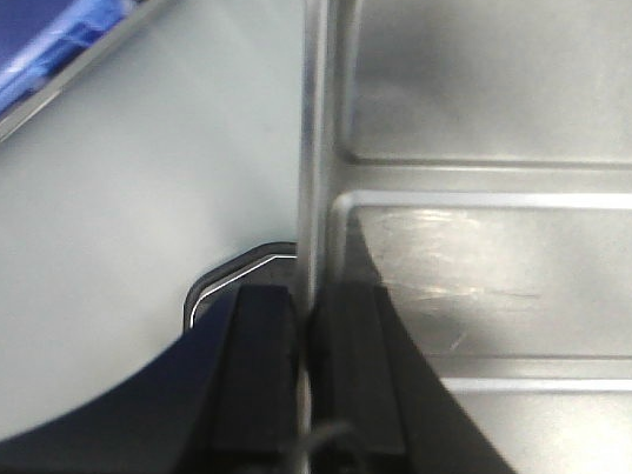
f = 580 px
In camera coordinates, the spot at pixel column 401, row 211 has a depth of 5.1 in.
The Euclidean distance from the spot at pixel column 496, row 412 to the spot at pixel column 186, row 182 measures 31.6 in.
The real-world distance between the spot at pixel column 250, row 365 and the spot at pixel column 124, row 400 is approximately 0.8 in.
